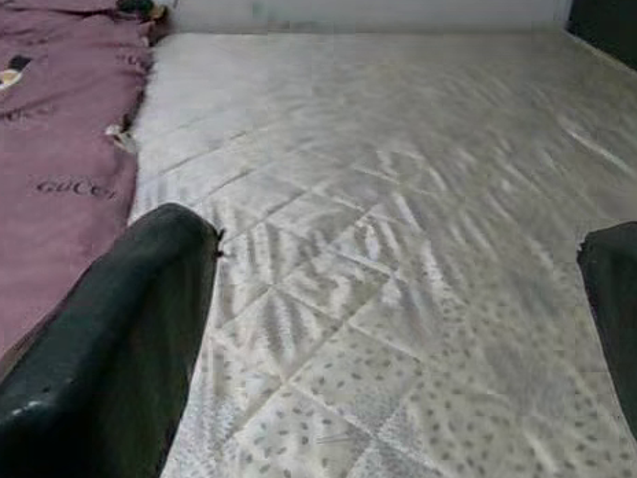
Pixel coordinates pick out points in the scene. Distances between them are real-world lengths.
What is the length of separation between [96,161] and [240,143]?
22.1 centimetres

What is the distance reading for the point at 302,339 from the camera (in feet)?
1.900

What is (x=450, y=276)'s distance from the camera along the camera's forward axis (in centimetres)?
66.4

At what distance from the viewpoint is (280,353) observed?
22.26 inches

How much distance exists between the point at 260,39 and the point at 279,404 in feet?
3.406

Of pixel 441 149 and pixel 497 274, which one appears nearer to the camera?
pixel 497 274

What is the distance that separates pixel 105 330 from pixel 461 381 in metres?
0.519

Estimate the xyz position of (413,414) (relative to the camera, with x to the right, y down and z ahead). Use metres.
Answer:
(0.086, 0.158, 0.510)

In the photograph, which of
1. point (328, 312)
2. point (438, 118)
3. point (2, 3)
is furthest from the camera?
point (2, 3)

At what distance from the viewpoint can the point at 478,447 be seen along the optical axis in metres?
0.485

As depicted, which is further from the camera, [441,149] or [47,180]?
[441,149]

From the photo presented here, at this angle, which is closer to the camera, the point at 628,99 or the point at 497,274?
the point at 497,274

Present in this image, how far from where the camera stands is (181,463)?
472mm

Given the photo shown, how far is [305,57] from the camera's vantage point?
4.096ft

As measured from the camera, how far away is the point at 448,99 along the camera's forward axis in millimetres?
1096

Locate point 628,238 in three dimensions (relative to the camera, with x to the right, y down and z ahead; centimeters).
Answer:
(5.1, 0.0, 9.0)

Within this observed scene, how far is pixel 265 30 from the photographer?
1.394m

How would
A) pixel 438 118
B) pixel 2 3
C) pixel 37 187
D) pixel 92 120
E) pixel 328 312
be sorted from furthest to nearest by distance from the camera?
pixel 2 3 → pixel 438 118 → pixel 92 120 → pixel 37 187 → pixel 328 312

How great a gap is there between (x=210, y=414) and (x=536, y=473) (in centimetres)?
28.3

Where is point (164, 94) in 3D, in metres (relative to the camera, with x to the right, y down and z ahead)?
(-0.288, -0.271, 1.055)

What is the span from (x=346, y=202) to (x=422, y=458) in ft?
1.288

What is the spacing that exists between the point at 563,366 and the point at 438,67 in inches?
33.53

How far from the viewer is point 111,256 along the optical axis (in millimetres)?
80
